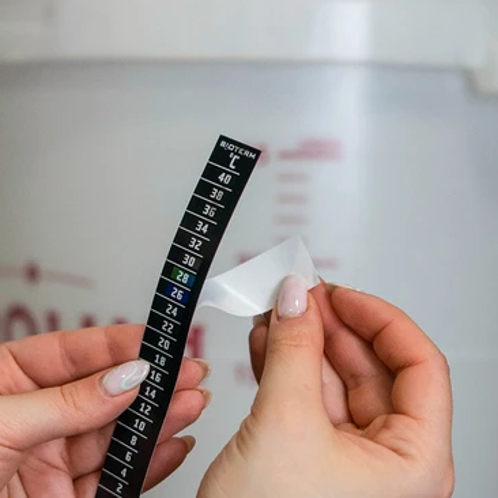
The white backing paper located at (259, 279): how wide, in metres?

0.017 metres

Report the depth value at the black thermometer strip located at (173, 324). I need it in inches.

18.3 inches

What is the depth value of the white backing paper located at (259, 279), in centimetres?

47.1 centimetres

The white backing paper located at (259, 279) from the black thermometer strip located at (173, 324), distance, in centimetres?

3.2 centimetres

